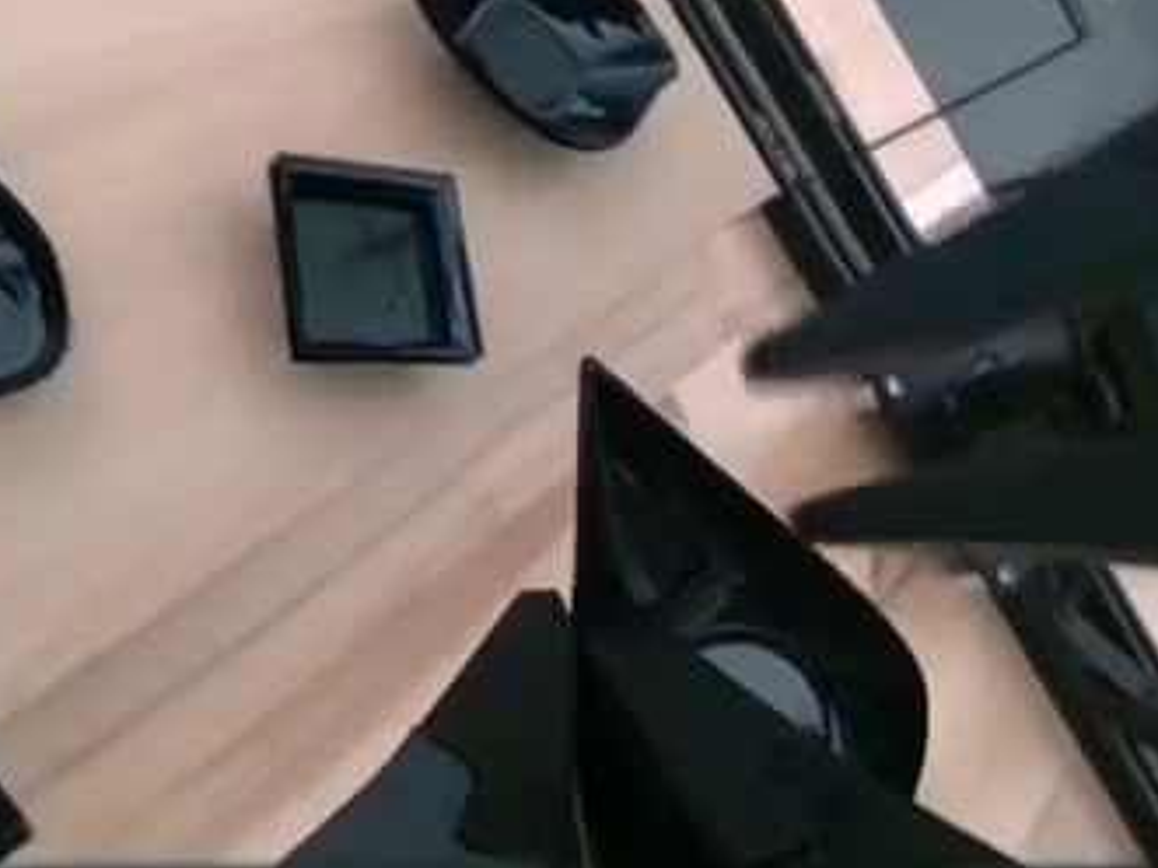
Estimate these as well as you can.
Q: The leaf plate at (544,26) and the glossy black teardrop plate at (718,593): which one is nearer to the camera?
A: the glossy black teardrop plate
Q: how wide would u say the square plate at (369,260) is
[inches]
A: ~2.3 in
Q: Depth reading at the square plate at (369,260) in inches?
A: ~13.8 in
Q: Taking depth into account, what's the distance between the leaf plate at (544,26) and the glossy black teardrop plate at (718,593) in inches?
A: ~12.7 in
